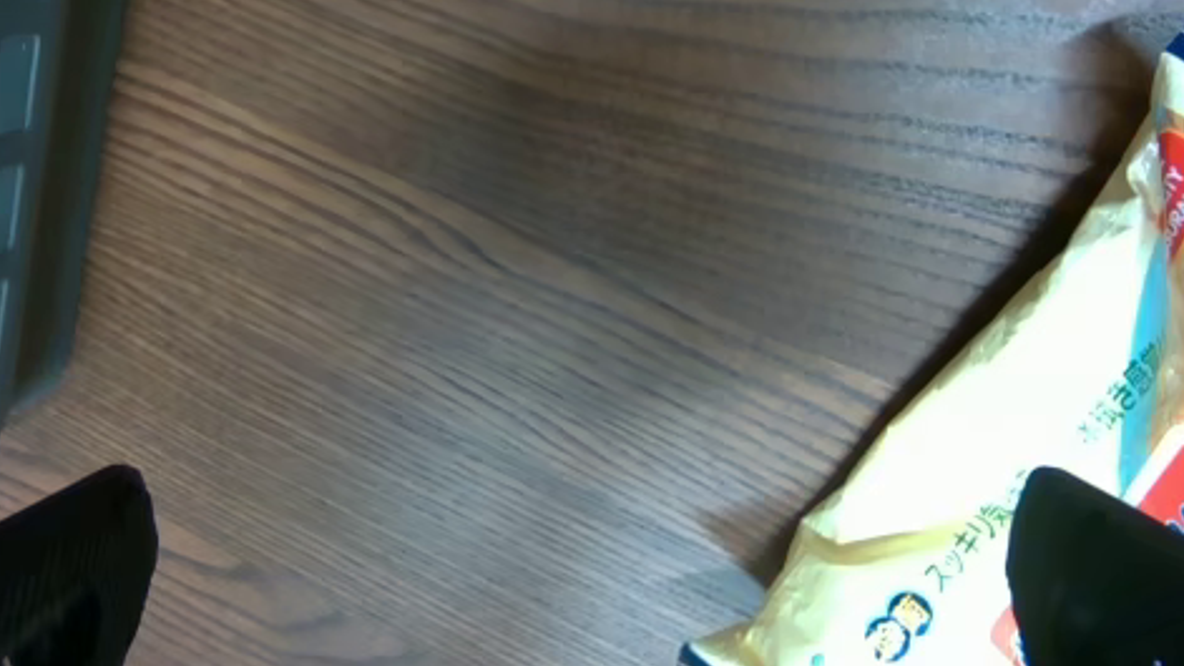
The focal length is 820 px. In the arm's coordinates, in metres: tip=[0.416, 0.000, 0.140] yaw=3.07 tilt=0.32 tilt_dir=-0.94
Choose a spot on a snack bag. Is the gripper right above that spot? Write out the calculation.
Snack bag: pixel (1157, 375)
Spot straight below the gripper: (670, 238)
Gap right in the picture ≈ 0.115 m
Gap up in the picture ≈ -0.018 m
Picture right, in the arm's axes = (cos(yaw), sin(yaw)) = (cos(3.07), sin(3.07)) = (-0.997, 0.072)
Picture up, in the arm's axes = (-sin(yaw), cos(yaw)) = (-0.072, -0.997)
Move = gap right * picture right + gap up * picture up = 0.115 * (-0.997, 0.072) + (-0.018) * (-0.072, -0.997) = (-0.113, 0.026) m
Goal = tip + move = (0.416, 0.000) + (-0.113, 0.026) = (0.303, 0.026) m
Distance to move = sqrt((-0.113)^2 + 0.026^2) = 0.116 m
Lined up (within 0.02 m)? 0.116 >= 0.02, so no
